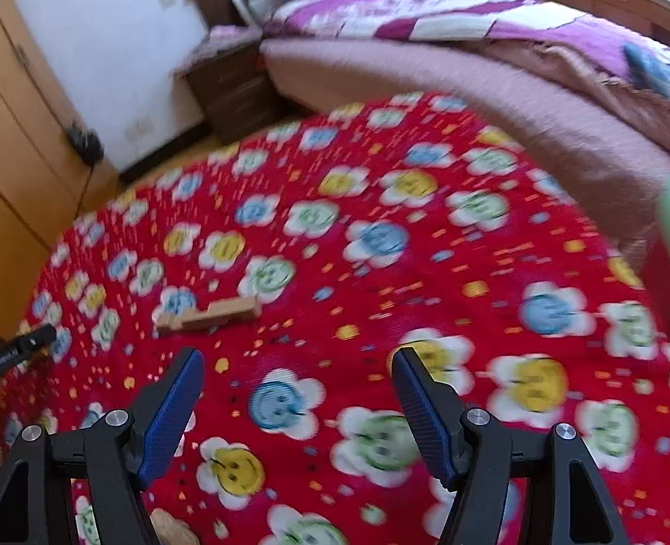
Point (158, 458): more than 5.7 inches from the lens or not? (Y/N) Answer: N
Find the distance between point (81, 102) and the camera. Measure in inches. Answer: Approx. 48.1 inches
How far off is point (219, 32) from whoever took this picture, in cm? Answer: Approx. 129.3 centimetres
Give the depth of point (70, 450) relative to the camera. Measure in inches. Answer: Approx. 2.1 inches
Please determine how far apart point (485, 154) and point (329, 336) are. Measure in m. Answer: Approx. 0.185 metres
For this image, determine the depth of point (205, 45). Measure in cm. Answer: Approx. 130.8 centimetres
